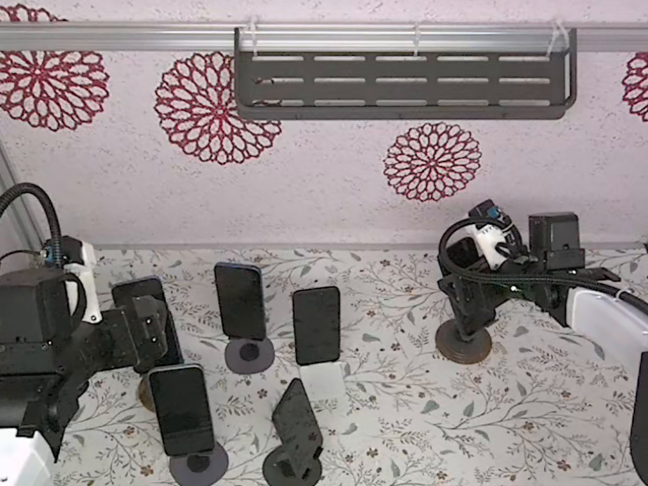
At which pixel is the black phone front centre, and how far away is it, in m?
(301, 434), 1.026 m
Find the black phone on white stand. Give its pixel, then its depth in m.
(314, 304), 0.960 m
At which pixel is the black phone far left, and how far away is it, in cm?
(171, 345), 97.7 cm
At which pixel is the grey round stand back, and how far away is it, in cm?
(248, 357), 108.4 cm
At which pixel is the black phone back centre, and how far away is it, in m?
(242, 295), 0.979 m
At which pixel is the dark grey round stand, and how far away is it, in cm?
(290, 470), 88.5 cm
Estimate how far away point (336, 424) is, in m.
1.012
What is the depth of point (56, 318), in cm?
58.9
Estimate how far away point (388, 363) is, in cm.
107.9
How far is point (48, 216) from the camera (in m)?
0.638
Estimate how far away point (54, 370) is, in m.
0.574
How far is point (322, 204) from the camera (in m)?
1.218
